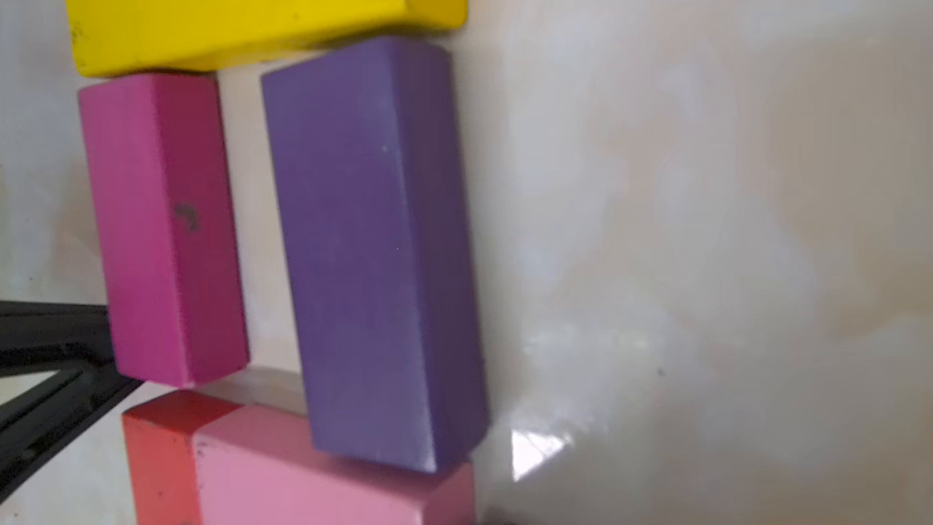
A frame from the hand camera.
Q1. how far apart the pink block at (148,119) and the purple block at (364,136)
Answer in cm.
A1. 5.8 cm

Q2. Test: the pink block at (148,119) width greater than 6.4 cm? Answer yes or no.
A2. no

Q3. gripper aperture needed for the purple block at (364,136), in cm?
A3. 3.1 cm

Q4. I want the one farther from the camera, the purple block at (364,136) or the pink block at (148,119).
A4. the pink block

